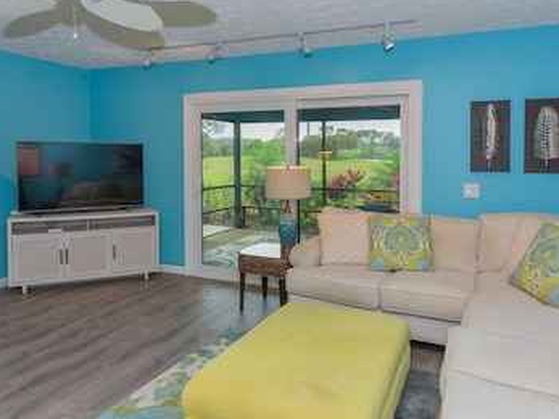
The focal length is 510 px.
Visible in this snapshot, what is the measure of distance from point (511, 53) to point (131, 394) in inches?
158

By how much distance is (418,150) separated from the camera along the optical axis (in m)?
4.83

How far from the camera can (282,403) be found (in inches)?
73.9

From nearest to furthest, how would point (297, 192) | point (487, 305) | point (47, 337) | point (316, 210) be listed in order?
point (487, 305)
point (47, 337)
point (297, 192)
point (316, 210)

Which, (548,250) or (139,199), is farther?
(139,199)

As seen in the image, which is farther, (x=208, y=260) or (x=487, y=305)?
(x=208, y=260)

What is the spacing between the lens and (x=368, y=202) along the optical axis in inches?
202

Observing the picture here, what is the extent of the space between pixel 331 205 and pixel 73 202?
2802 mm

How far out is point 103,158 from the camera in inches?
225

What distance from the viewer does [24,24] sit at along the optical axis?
4258 mm

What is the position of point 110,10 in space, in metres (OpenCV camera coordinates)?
(-0.89, -1.04, 2.73)

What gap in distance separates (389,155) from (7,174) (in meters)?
4.00

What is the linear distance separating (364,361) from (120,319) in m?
2.65

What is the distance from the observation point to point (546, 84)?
4415 mm

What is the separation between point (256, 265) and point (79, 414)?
223 centimetres

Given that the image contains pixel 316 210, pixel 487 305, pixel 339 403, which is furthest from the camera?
pixel 316 210

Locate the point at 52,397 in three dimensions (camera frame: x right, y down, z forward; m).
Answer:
(-1.30, 1.07, 2.79)

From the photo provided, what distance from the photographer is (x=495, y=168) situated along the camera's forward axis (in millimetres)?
4562

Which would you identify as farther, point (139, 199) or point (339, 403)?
point (139, 199)

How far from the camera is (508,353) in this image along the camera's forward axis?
2285 mm

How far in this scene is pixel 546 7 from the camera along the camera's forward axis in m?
3.92

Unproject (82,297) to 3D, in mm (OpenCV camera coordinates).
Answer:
(-1957, 875, 4947)

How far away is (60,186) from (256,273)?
2487mm
